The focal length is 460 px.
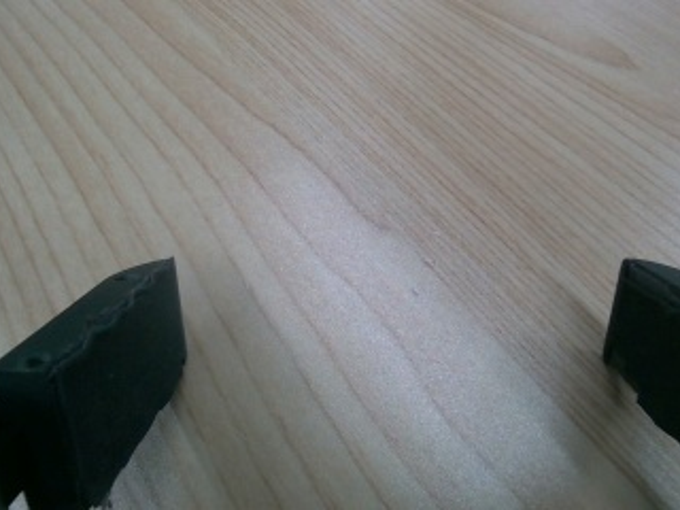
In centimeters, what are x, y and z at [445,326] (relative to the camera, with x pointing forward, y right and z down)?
(9.8, 2.2, 1.5)

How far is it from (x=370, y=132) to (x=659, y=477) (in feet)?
0.321

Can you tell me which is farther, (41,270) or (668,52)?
(668,52)

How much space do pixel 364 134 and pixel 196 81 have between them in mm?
52

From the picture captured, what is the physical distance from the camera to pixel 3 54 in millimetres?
140

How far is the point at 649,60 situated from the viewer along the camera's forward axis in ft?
0.433

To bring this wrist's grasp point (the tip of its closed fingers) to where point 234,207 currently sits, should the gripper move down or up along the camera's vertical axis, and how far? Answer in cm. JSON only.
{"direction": "up", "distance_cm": 1.8}

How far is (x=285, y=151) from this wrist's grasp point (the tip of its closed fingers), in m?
0.043

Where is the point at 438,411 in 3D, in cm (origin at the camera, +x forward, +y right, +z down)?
(9.0, 1.9, 3.1)

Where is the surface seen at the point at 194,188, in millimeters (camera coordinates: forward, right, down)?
(116, -36, -17)

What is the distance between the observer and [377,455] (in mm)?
87

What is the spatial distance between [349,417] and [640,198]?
0.088 m

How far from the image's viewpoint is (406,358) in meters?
0.095

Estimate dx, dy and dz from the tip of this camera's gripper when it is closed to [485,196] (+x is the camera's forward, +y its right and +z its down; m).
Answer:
(0.001, 0.023, -0.021)

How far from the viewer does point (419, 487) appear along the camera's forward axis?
0.084 m

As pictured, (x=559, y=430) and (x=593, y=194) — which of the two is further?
(x=593, y=194)

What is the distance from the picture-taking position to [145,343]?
0.074 metres

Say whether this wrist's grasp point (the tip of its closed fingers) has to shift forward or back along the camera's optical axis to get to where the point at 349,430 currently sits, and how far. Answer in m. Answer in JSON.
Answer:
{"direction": "back", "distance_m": 0.023}

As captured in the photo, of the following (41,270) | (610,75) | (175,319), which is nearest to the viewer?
(175,319)

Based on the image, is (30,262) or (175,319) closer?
(175,319)

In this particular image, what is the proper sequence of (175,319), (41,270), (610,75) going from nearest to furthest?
1. (175,319)
2. (41,270)
3. (610,75)

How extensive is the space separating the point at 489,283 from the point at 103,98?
4.54 inches

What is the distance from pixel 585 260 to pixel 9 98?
0.519 ft

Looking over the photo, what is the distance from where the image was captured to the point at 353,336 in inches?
3.84

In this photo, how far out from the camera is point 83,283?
0.105 m

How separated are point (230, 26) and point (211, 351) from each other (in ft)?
0.333

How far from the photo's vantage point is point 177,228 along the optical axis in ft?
0.364
